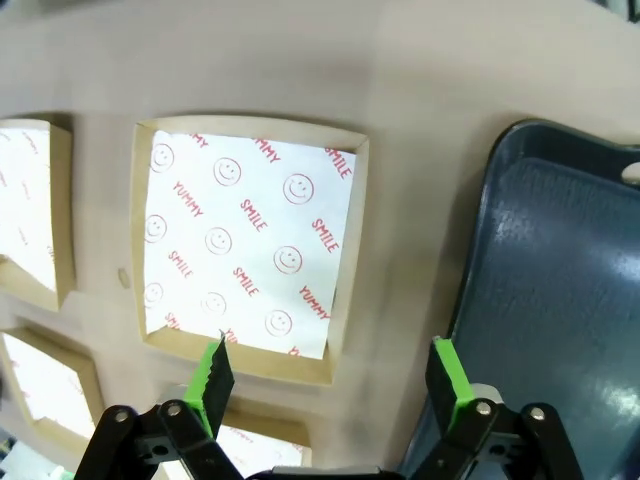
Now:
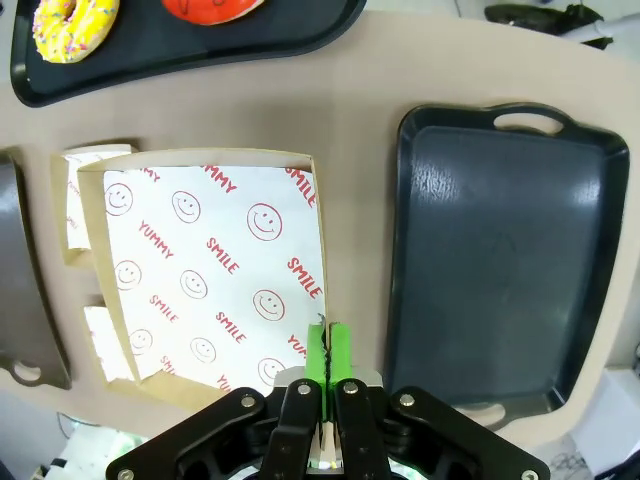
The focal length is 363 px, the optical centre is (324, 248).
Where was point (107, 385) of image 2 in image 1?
[35, 422]
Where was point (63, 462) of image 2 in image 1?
[1, 473]
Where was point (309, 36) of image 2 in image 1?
out of view
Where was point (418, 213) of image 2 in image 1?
[488, 297]
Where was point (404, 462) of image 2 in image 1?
on the gripper
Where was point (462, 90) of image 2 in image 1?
[584, 109]
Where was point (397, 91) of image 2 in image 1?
[489, 89]
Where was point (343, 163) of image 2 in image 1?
[381, 197]
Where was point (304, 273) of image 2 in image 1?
moved
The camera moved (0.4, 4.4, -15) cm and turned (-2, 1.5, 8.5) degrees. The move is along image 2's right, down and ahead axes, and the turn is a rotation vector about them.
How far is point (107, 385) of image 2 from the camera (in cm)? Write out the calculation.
Same point in image 1: (35, 422)
Lens distortion: too large to triangulate
Estimated depth ≈ 44.9 cm
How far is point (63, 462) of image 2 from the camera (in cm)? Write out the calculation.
Same point in image 1: (1, 473)
Lens distortion: too large to triangulate
Estimated depth ≈ 53.8 cm
